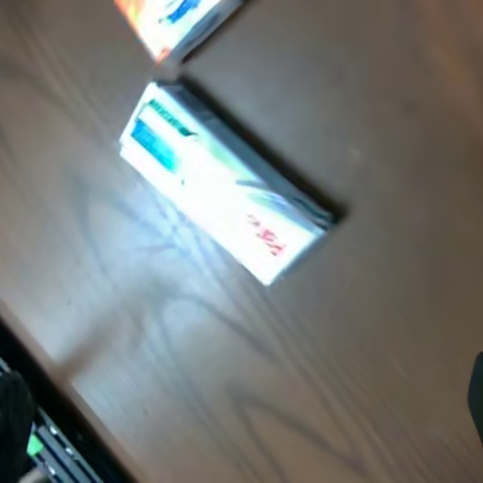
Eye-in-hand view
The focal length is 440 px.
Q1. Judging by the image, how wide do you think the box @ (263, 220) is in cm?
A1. about 5.4 centimeters

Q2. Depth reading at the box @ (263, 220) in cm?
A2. about 24.2 centimeters

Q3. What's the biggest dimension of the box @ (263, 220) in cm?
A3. about 12.7 centimeters

